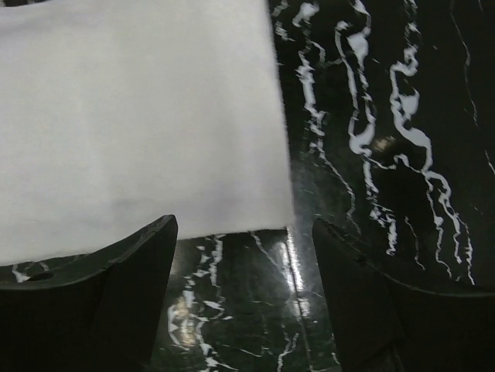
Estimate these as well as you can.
Which direction and how far sideways to align the fingertips with the cloth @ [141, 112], in inches? Round it. Tell me briefly. Around 3 inches left.
From this vantage point, how far off is the cloth, in inches? Round it. Tell me briefly. That's 9 inches.
